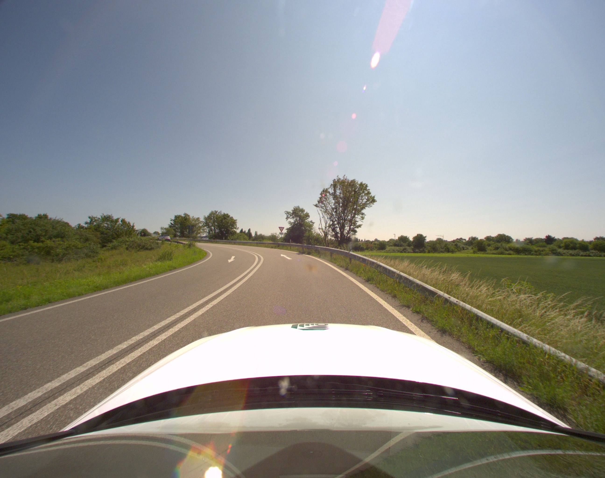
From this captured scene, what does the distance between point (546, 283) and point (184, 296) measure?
1015 inches

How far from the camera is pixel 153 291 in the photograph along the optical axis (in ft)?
22.9

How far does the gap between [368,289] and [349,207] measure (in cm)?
1943

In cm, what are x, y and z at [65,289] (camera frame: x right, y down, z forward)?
(-816, 173, 767)

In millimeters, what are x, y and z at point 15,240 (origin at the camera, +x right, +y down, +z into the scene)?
(-27423, 311, 21287)

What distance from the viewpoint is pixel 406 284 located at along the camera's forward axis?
19.2ft

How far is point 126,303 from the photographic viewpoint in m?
5.72

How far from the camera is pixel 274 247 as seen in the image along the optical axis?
31.2m

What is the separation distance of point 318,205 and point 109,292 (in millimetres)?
19291

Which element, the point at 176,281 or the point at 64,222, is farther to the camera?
the point at 64,222

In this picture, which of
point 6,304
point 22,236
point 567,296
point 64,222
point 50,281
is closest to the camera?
point 6,304

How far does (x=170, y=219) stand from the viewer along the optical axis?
67558 millimetres

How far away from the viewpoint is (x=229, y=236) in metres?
55.1

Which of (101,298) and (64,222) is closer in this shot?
(101,298)

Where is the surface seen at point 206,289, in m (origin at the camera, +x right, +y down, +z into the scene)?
(-3.17, 1.61, 7.12)

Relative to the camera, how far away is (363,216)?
78.6 feet

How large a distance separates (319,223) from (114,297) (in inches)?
1015

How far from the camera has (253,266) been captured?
12293 millimetres

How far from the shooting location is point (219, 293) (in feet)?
20.9

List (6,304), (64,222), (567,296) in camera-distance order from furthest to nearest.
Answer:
(64,222)
(567,296)
(6,304)

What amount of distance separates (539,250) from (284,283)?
11013cm

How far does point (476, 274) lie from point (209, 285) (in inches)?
1108

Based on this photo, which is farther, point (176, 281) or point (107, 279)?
point (107, 279)
